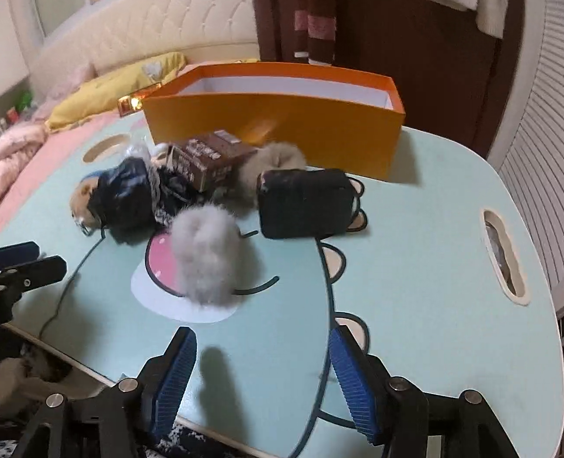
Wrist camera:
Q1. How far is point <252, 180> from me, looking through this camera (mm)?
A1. 180 mm.

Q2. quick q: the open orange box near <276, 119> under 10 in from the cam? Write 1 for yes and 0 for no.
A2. 1

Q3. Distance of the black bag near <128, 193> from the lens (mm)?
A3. 158 mm.

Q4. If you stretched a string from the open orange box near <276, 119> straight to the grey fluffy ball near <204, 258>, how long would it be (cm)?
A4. 13.8 cm.

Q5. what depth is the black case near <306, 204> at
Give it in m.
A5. 0.159 m.

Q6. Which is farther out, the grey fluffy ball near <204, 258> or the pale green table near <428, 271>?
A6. The pale green table.

